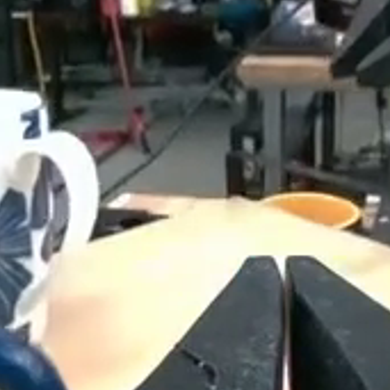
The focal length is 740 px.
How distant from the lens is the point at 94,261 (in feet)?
1.424

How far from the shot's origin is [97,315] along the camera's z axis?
1.222ft

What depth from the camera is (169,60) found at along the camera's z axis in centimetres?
454.4

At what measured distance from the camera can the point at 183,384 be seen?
0.068m

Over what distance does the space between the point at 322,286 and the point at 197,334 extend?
0.022 meters

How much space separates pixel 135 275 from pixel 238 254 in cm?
6.3

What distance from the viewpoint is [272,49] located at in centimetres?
217.6

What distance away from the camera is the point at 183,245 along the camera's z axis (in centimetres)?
45.1

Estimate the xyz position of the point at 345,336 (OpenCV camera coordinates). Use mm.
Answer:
(16, 15, 79)

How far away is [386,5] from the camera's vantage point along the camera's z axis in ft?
1.494

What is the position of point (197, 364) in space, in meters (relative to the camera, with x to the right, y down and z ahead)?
(0.000, 0.016, 0.072)

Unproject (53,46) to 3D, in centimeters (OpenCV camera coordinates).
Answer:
(-89.1, -93.9, 465.0)

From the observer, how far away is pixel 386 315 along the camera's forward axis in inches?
3.29

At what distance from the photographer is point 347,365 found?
0.073 metres
